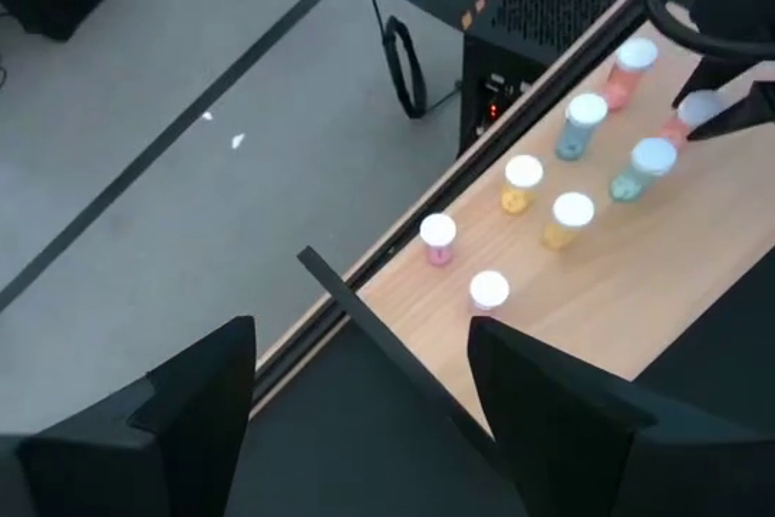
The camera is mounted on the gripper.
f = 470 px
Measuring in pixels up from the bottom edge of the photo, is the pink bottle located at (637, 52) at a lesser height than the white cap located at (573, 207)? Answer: no
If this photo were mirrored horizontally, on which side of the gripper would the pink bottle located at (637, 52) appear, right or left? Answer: left
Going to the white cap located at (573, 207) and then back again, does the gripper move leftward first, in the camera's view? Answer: no
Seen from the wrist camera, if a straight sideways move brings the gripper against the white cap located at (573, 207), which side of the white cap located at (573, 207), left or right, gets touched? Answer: left
